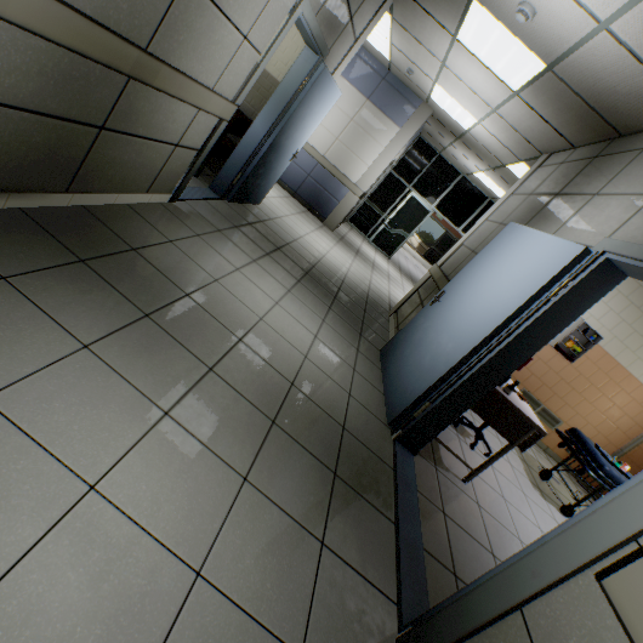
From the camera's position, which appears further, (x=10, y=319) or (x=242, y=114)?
(x=242, y=114)

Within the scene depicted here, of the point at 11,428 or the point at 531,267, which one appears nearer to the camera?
the point at 11,428

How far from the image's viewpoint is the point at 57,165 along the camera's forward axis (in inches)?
89.4

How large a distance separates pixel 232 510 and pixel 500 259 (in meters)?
3.16

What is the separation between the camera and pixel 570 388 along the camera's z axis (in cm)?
643

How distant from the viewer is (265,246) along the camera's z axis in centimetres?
481

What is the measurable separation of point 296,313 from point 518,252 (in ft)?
6.98

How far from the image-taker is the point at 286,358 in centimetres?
311

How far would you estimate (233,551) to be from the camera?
1.64 m

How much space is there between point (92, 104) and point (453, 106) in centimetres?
638

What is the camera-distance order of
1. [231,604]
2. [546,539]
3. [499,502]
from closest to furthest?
1. [231,604]
2. [546,539]
3. [499,502]

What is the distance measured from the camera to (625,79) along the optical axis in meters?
3.02

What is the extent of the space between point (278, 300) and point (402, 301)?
3.14 meters

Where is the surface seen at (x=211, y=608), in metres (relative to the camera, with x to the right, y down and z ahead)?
(-0.39, 1.01, 1.43)

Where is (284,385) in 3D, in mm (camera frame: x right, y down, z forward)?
(-264, 446, 2804)

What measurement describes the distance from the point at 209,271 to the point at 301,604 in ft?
8.02

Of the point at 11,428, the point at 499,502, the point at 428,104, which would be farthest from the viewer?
the point at 428,104

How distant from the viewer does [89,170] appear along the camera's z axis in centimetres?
253

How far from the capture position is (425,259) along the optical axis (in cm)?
2500

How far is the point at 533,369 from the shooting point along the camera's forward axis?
6.43 metres

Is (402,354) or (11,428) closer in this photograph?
(11,428)

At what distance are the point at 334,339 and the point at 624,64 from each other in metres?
3.30

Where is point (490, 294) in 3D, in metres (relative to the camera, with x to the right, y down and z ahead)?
(1.47, -0.25, 3.38)
